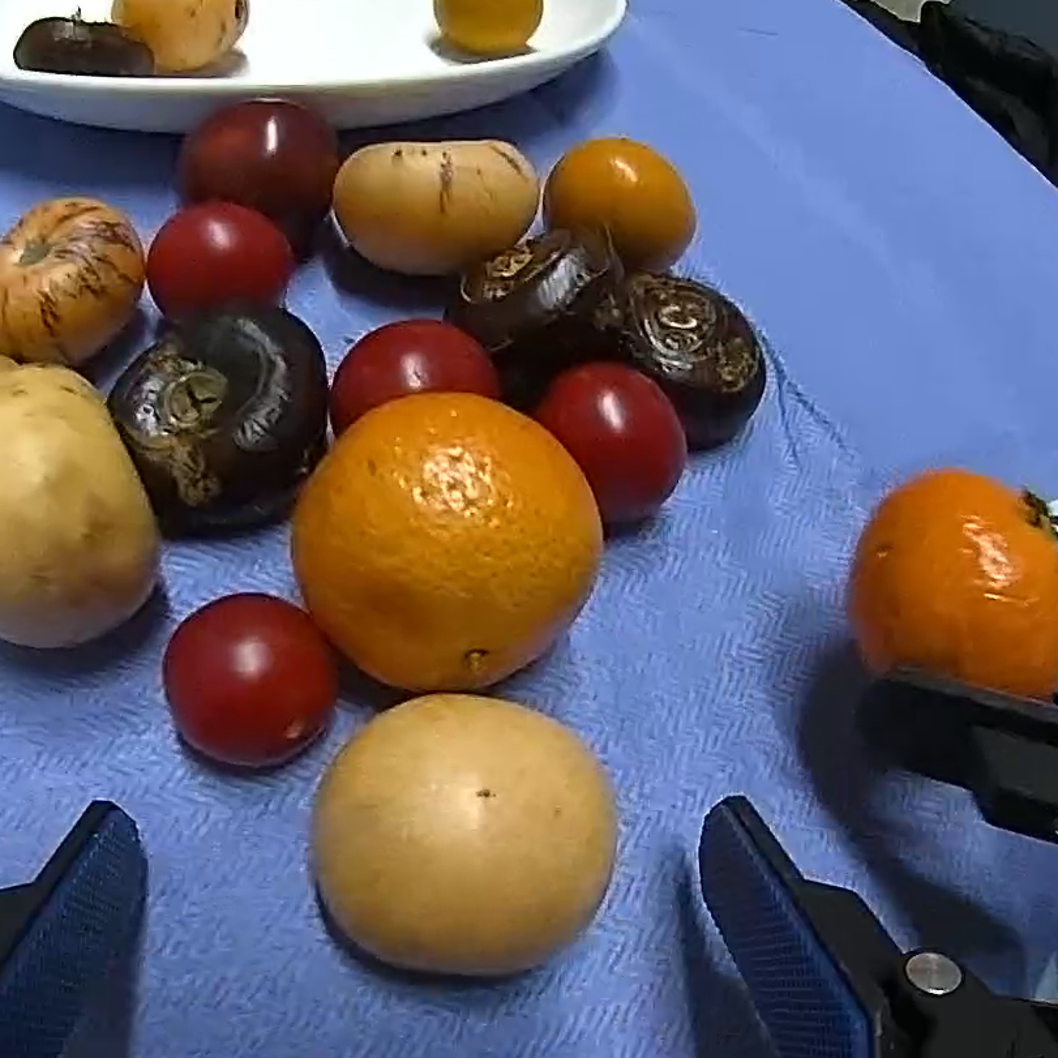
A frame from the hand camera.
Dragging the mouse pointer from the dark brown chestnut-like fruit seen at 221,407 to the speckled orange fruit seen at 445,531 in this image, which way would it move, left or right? right
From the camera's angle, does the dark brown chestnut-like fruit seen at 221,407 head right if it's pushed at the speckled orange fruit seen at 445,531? yes
